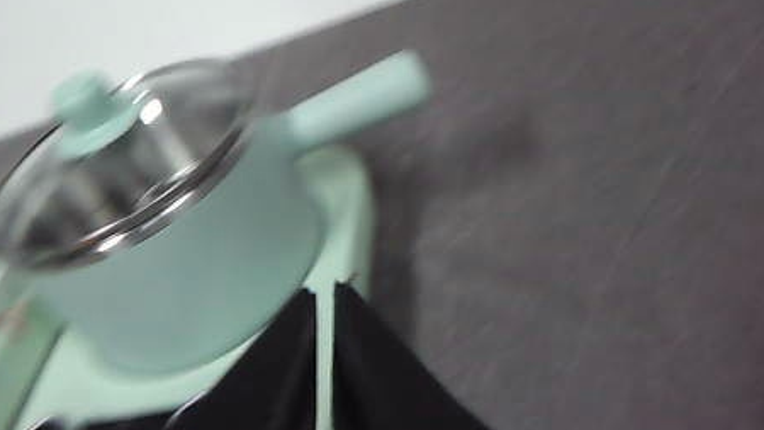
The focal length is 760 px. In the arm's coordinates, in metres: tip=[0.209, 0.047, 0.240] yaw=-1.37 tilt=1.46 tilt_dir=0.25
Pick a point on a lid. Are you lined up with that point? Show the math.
Lid: at (143, 147)
Going straight down, the gripper lands: below the image
Gap right in the image ≈ -0.137 m
Gap up in the image ≈ 0.259 m
Image right, in the arm's axes = (cos(yaw), sin(yaw)) = (cos(-1.37), sin(-1.37)) = (0.199, -0.980)
Image up, in the arm's axes = (-sin(yaw), cos(yaw)) = (0.980, 0.199)
Move = gap right × image right + gap up × image up = -0.137 × (0.199, -0.980) + 0.259 × (0.980, 0.199) = (0.227, 0.186) m
Target = tip + move = (0.209, 0.047) + (0.227, 0.186) = (0.436, 0.233) m
Length of the move = √(0.227² + 0.186²) = 0.293 m
Lined up (within 0.02 m)? 0.293 ≥ 0.02, so no
